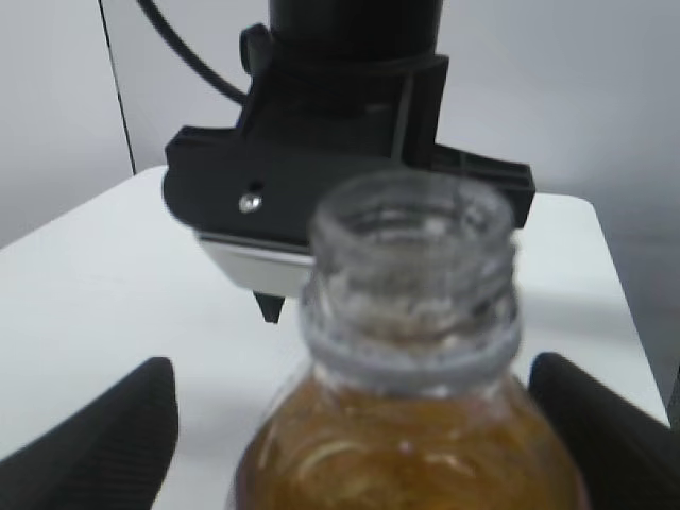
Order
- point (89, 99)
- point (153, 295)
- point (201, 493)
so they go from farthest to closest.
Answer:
point (89, 99) → point (153, 295) → point (201, 493)

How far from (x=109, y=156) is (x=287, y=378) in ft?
1.595

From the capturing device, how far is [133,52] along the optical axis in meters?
0.648

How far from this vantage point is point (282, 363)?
345 millimetres

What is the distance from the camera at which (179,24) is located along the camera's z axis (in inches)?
24.47

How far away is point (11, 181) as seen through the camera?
1.881 feet

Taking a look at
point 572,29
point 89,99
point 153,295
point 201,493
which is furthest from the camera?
point 89,99

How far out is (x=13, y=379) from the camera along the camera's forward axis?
0.337 meters

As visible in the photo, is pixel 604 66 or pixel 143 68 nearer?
pixel 604 66

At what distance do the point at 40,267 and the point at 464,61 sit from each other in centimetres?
45.8

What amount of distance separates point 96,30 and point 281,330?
1.579 ft

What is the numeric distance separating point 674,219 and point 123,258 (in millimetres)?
558

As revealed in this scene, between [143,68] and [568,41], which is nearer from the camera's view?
[568,41]

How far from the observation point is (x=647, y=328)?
0.621m

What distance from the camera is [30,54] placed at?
57.0 centimetres

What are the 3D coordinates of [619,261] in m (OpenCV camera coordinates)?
(0.317, 0.028, 0.597)

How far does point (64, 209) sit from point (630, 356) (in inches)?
24.27

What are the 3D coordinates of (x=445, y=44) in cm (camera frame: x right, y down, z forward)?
(11.2, -20.4, 55.5)

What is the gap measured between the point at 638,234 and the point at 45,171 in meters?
0.674

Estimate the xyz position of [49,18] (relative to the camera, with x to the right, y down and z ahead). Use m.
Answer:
(-0.324, -0.244, 0.588)

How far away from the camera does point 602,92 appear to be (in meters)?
0.530

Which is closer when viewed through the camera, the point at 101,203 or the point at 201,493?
the point at 201,493

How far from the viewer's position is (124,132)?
0.697 metres
